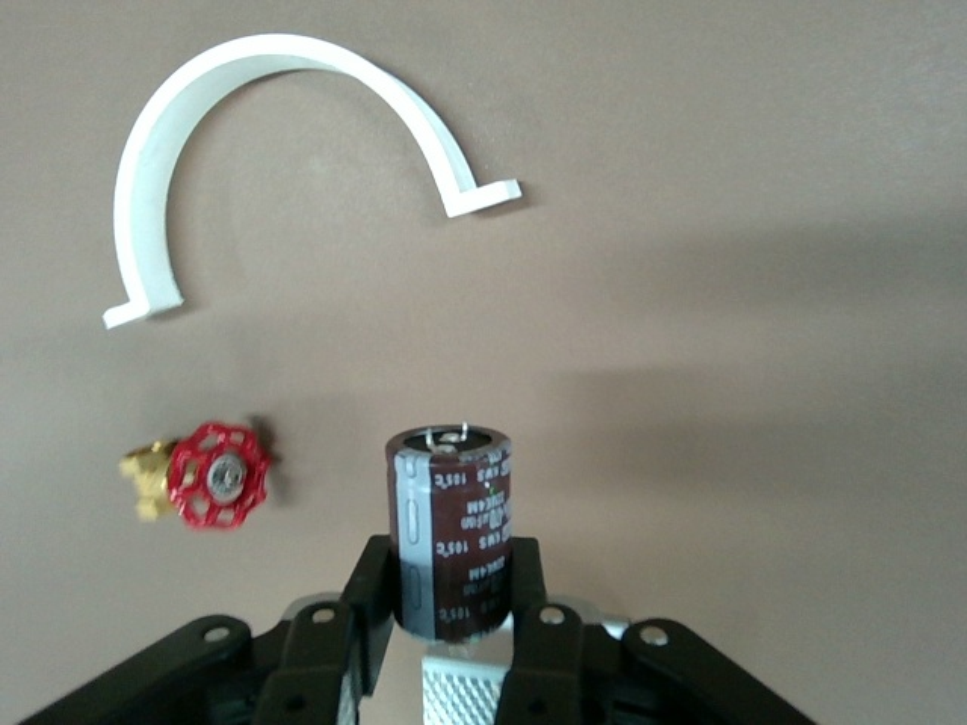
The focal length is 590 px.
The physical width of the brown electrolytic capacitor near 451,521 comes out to 2.8 cm.
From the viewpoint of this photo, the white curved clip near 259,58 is 23.1 cm away.
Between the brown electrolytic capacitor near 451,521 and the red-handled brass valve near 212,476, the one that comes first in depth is the brown electrolytic capacitor.
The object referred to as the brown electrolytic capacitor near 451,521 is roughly 5.0 cm long.
